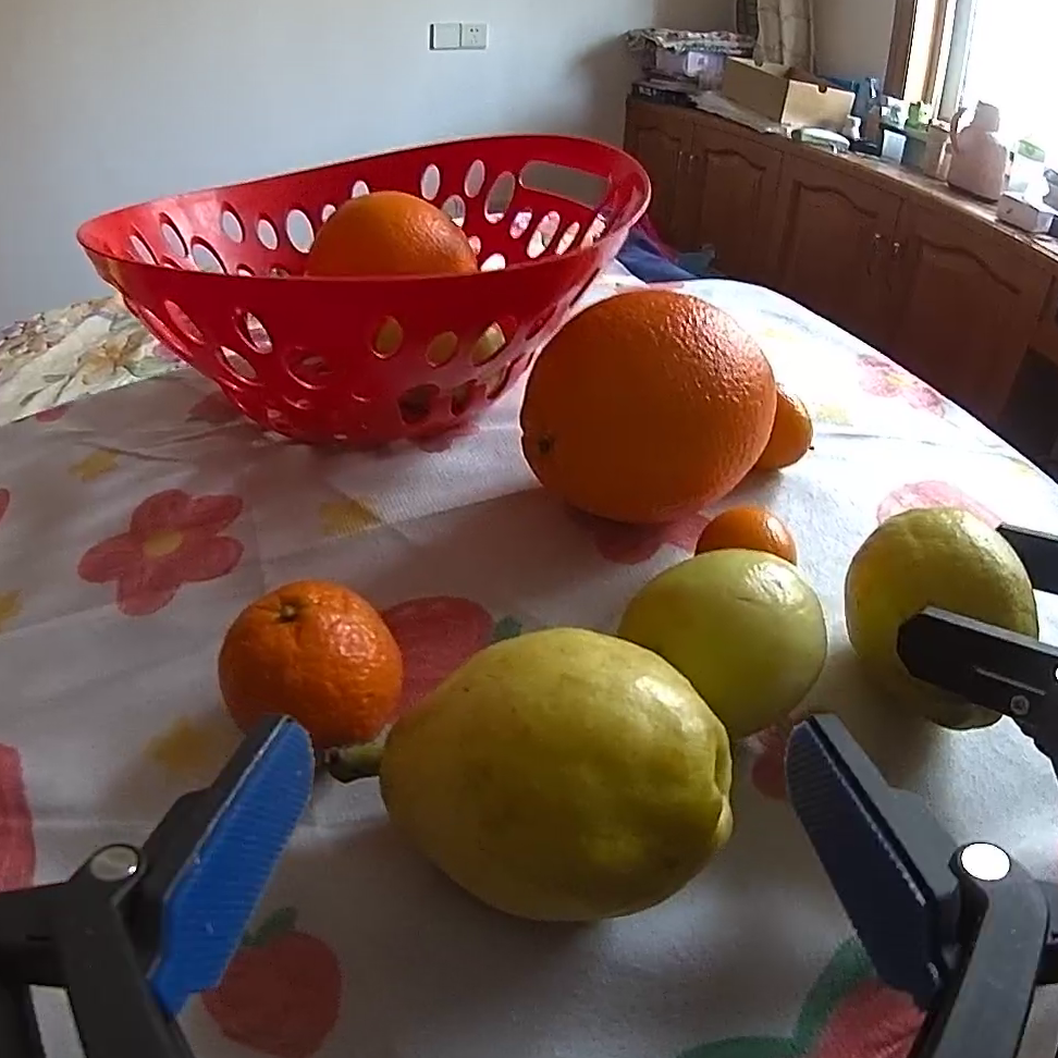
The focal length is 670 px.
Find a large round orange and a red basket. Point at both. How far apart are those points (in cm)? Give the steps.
Large round orange: at (652, 396), depth ≈ 19.2 cm
Red basket: at (337, 357), depth ≈ 19.8 cm
Gap in the image plane ≈ 9.8 cm
Depth gap = 19.8 - 19.2 = 0.6 cm
Total distance = √(gap in the image plane² + depth gap²) = √(9.8² + 0.6²) = 9.8 cm
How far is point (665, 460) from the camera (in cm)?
19.9
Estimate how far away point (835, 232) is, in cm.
133.2
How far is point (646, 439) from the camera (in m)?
0.20
